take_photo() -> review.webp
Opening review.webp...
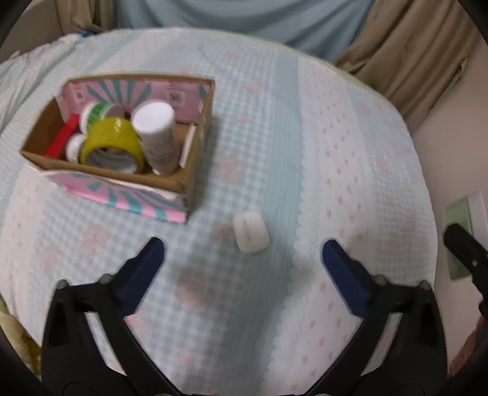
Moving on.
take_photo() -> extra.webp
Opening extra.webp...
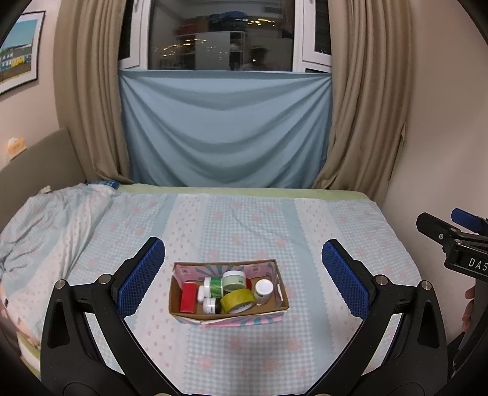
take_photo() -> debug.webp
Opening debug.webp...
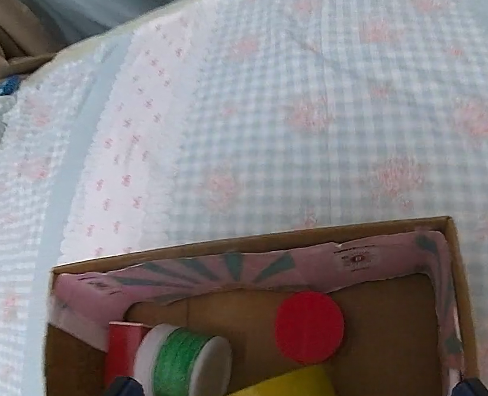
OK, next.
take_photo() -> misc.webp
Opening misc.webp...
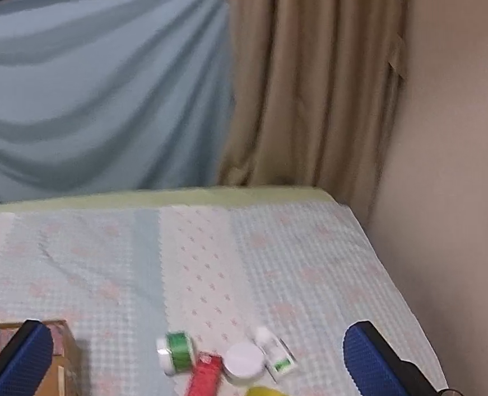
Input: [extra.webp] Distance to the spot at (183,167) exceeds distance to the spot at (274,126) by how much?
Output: around 0.175 m
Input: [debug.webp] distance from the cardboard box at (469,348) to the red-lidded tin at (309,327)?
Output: around 0.115 m
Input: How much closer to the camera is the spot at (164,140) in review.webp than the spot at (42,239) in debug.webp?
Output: 0.251 m
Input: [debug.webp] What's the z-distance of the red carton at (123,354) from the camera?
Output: around 0.280 m
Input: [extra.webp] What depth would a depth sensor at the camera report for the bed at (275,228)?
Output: around 0.743 m
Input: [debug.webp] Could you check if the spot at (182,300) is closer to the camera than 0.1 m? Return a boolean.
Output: false
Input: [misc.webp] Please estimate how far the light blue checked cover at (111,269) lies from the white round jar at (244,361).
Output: around 0.350 m
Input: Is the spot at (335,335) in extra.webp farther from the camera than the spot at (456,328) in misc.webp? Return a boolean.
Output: false
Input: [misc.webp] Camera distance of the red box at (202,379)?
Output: around 0.468 m
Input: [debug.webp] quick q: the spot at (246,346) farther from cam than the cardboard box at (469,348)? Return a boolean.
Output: true
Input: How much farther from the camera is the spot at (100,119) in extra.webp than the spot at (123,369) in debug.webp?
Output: 0.545 m
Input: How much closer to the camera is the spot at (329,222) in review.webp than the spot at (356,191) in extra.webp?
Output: 0.679 m
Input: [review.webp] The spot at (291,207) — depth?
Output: around 0.268 m
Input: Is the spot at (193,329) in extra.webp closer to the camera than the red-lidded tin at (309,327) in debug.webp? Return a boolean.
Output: false
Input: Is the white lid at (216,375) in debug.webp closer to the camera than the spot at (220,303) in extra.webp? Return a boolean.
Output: true
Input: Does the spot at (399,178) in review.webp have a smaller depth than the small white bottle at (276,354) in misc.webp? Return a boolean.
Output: true
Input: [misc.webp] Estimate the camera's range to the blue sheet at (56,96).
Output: around 0.899 m
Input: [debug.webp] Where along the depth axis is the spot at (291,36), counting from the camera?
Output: around 0.413 m
